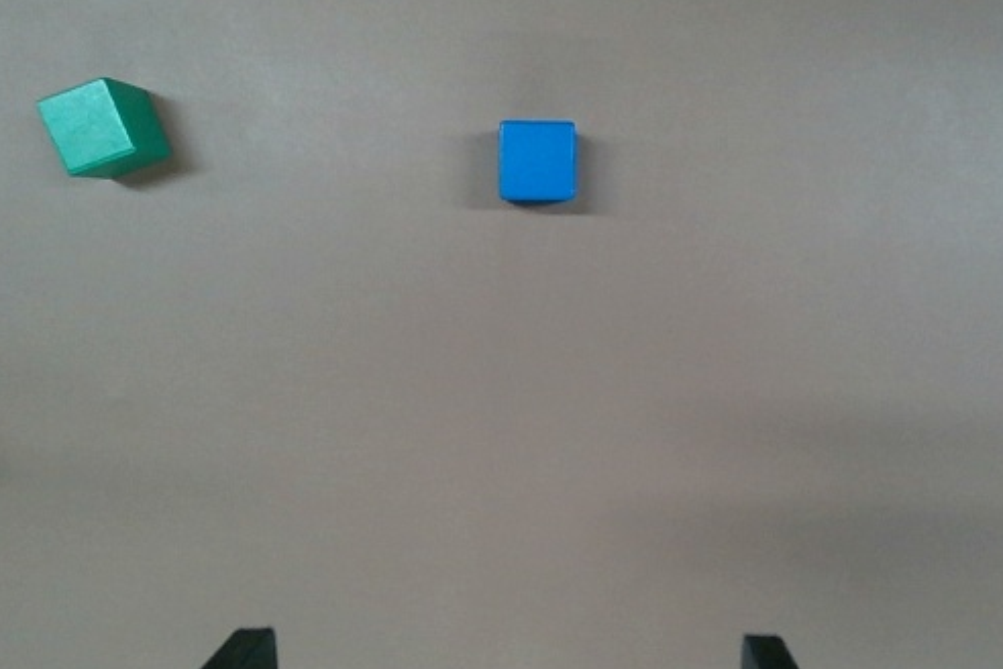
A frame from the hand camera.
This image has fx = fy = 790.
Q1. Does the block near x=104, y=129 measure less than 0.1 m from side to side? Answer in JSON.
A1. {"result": true}

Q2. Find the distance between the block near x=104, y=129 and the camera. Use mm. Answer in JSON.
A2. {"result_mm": 503}

